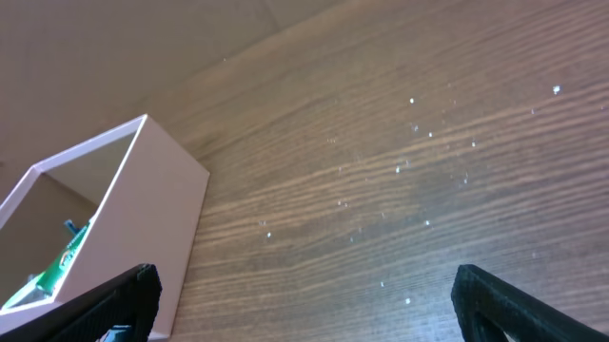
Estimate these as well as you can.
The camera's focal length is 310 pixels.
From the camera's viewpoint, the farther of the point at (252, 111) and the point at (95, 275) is the point at (252, 111).
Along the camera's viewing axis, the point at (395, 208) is 10 inches out.
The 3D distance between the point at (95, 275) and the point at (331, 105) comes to 11 inches.
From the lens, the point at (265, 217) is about 12 inches away.
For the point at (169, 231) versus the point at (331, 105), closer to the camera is the point at (169, 231).
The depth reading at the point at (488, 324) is 3 inches.
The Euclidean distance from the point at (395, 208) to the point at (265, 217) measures 5 inches.
